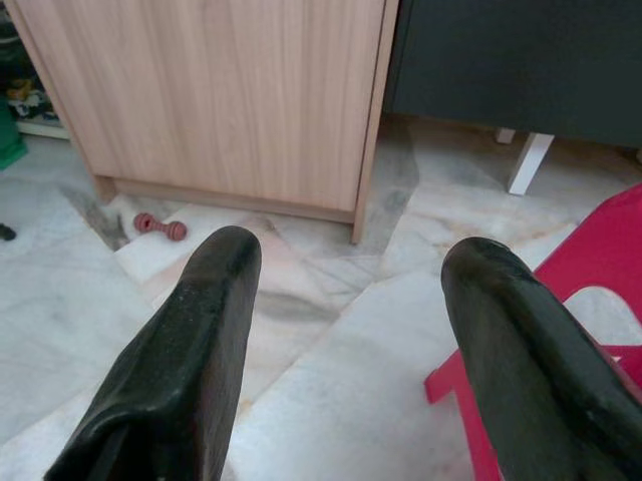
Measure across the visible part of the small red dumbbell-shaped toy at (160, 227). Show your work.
Physical span: about 11.0 cm
Edge pixels: (135, 221), (187, 234)
Span in pixels = sqrt((187 - 135)^2 + (234 - 221)^2) = 54 px
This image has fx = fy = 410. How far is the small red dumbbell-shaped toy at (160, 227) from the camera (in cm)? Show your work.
Depth = focal length * physical span / span in pixels = 410 * 11.0 / 54 = 83.5 cm
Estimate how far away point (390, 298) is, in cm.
75.7
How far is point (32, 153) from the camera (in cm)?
99.1
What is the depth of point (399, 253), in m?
0.836
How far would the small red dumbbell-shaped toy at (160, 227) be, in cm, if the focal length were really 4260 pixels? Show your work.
Depth = focal length * physical span / span in pixels = 4260 * 11.0 / 54 = 867.8 cm
